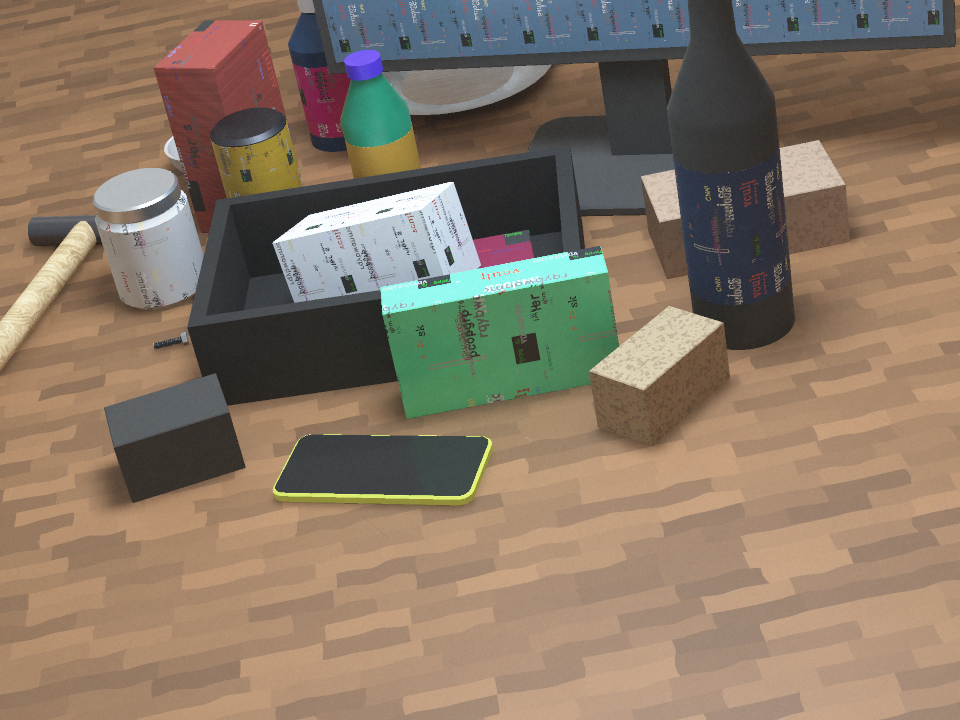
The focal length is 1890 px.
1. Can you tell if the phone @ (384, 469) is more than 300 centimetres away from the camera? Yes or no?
No.
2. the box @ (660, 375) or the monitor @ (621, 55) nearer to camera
The box.
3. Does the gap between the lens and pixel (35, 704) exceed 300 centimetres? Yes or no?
No.
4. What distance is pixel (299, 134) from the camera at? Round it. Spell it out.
One hundred eighty-four centimetres.
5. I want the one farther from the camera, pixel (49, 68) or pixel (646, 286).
Pixel (49, 68).
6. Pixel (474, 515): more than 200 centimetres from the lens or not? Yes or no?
No.
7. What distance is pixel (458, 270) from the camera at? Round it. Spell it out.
One hundred forty-seven centimetres.
